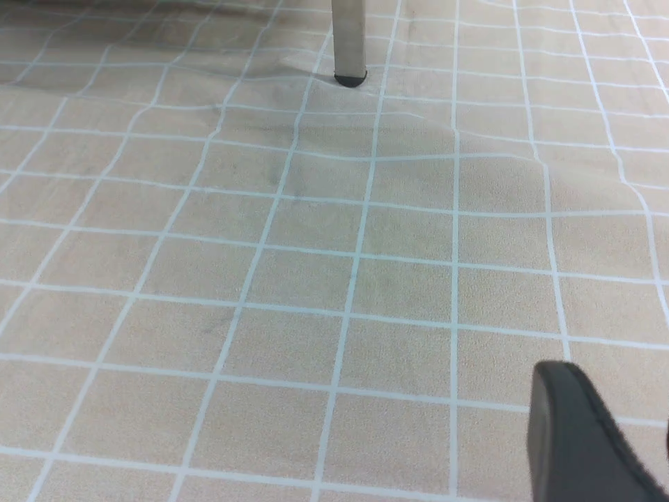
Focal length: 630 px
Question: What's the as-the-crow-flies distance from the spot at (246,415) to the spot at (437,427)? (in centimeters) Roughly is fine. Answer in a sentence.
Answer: The estimated distance from the spot at (437,427) to the spot at (246,415) is 7 centimeters.

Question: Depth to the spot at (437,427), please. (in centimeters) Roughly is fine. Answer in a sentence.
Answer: In this image, the depth of the spot at (437,427) is roughly 24 centimeters.

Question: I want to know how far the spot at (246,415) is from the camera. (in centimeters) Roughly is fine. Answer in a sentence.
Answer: The range from the camera to the spot at (246,415) is 25 centimeters.

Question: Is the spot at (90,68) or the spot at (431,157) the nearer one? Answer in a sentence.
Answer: Between the spot at (431,157) and the spot at (90,68), the nearer to the camera turns out to be the spot at (431,157).

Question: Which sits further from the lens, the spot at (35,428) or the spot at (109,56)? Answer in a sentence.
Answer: Ranking the spot at (109,56) and the spot at (35,428) by depth, the farther comes out as the spot at (109,56).

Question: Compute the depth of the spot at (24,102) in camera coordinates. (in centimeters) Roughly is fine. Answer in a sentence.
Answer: The spot at (24,102) has a depth from the camera of 41 centimeters.

